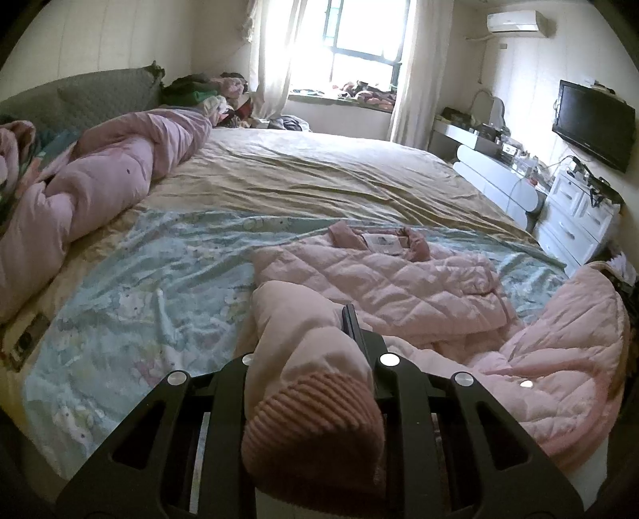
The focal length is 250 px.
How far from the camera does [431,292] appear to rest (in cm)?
37.0

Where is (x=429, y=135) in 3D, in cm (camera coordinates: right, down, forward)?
(133.0, -143.4, 250.7)

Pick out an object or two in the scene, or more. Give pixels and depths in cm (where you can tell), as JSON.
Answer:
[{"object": "pink quilted jacket", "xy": [383, 279], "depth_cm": 38.4}, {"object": "ribbed cuff", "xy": [315, 423]}, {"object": "bed", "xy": [319, 179], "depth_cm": 87.5}]

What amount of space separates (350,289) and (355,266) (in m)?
0.049

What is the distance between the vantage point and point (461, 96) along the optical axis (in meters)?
2.159

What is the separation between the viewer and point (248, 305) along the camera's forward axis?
40.2 cm

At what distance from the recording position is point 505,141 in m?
1.661

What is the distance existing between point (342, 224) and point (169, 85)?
206.7 cm

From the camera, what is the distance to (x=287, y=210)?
664 mm

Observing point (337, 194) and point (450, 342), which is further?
point (337, 194)

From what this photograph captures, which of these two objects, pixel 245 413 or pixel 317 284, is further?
pixel 317 284

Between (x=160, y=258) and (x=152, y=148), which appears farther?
(x=152, y=148)

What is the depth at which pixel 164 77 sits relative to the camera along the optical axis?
1.400 meters

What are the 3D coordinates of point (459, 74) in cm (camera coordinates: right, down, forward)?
(166.9, -215.3, 197.9)

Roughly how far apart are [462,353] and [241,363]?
1.229 ft

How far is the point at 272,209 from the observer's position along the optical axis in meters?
0.656

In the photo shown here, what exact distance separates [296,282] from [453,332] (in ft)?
0.854

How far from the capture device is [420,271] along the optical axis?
402 millimetres
